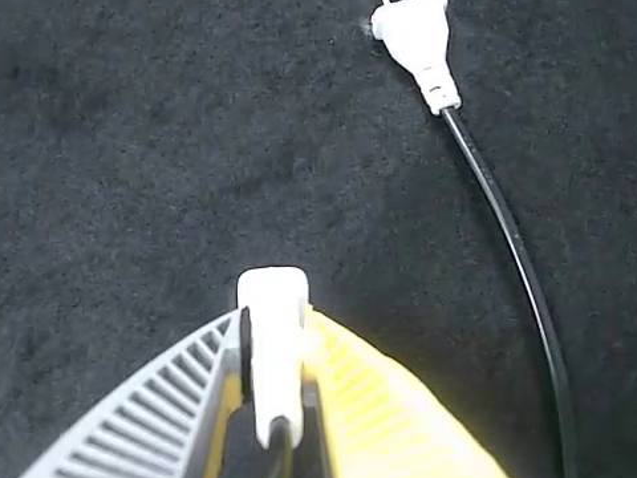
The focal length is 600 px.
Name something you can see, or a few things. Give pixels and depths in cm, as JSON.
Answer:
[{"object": "loose white two-prong plug", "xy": [413, 36], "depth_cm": 19.7}]

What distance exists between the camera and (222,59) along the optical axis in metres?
0.206

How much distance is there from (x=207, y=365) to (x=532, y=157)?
13.3 centimetres

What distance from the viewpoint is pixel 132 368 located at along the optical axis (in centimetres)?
17.8

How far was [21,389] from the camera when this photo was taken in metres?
0.177

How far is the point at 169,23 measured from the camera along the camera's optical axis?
0.687 feet

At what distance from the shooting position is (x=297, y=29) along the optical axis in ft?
0.685

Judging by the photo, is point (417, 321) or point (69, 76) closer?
point (417, 321)

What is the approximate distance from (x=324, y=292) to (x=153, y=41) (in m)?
0.106

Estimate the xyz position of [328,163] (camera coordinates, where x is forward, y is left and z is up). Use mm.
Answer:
(196, -3, 24)

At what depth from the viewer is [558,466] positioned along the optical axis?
0.173m

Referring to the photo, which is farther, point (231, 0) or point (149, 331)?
point (231, 0)

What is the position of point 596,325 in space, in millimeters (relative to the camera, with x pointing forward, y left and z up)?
(183, -82, -26)

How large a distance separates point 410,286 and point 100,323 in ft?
0.314

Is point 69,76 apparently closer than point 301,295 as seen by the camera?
No

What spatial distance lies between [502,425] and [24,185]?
0.165 m

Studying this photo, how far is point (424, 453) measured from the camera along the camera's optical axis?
0.091 meters

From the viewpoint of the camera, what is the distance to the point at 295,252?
18.8 centimetres
